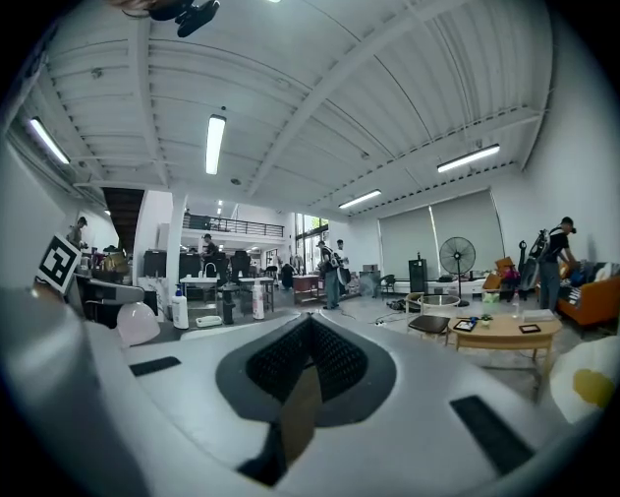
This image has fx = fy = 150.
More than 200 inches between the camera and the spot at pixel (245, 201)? Nope
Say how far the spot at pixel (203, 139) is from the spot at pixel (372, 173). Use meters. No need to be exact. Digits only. 3.18
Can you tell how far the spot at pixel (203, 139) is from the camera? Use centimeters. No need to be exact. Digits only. 166
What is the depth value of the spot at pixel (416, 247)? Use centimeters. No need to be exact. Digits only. 361
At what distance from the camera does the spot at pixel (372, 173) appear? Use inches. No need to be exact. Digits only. 109
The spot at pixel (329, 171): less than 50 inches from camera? Nope
